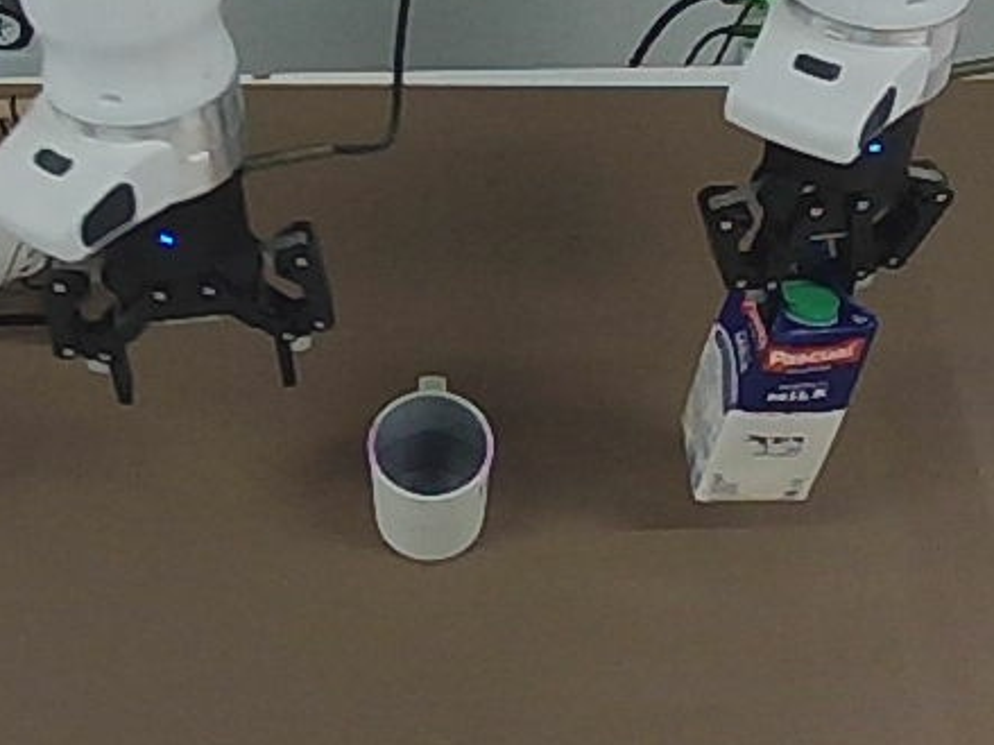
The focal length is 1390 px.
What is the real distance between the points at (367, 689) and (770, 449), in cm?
30.6
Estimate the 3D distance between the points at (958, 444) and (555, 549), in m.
0.32
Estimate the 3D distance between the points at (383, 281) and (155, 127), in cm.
51.1
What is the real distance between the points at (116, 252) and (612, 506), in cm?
45.2
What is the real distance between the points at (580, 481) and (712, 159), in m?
0.35
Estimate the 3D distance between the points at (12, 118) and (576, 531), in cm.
52.1
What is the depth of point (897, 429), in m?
1.04
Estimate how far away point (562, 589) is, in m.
0.96
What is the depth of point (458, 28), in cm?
201.4
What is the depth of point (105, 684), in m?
0.92
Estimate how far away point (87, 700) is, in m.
0.91
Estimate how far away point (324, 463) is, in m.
1.02
